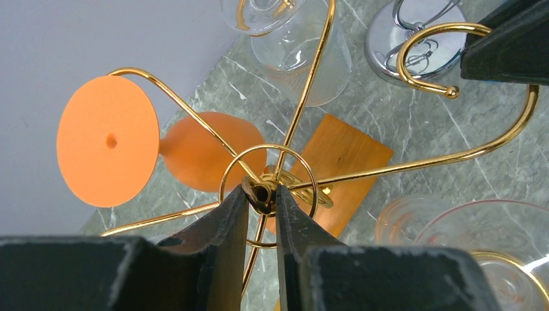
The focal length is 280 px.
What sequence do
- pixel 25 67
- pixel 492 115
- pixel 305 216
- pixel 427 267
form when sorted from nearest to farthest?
1. pixel 427 267
2. pixel 305 216
3. pixel 25 67
4. pixel 492 115

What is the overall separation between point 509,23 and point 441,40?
371mm

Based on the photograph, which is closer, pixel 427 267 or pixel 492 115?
pixel 427 267

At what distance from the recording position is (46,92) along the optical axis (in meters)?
0.368

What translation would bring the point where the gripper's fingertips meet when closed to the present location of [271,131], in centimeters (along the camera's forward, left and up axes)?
(34.7, -0.2, 6.4)

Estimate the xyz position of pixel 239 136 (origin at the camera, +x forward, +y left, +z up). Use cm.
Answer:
(26.6, 3.3, 2.0)

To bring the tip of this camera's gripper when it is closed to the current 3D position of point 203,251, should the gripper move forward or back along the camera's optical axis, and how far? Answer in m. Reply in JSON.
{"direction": "back", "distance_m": 0.086}

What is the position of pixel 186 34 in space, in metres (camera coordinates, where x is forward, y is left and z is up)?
(0.456, 0.143, 0.201)

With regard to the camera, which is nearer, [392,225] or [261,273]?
[392,225]

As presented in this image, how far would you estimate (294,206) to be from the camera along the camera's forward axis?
10.8 centimetres

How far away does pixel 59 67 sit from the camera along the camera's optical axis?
14.03 inches

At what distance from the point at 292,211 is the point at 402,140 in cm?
38.5

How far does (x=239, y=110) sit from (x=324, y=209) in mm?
235

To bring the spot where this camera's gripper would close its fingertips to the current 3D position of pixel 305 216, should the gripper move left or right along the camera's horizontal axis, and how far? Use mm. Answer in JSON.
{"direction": "right", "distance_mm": 17}

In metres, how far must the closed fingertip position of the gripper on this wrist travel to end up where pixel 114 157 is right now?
0.088

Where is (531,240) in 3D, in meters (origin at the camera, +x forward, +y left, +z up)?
(0.375, -0.349, -0.112)

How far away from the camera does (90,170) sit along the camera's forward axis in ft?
0.536

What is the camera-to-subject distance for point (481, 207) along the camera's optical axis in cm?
39.2

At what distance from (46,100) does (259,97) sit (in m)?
0.314

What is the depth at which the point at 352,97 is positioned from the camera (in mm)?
461

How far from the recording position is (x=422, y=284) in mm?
31

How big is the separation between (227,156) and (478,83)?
39.6 centimetres

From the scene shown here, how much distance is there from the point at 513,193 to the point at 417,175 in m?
0.123

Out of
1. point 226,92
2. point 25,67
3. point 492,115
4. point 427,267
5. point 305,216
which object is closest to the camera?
point 427,267

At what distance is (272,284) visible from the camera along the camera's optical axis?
46.8 cm

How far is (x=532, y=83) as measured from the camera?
11.0cm

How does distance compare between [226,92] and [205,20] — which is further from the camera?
[226,92]
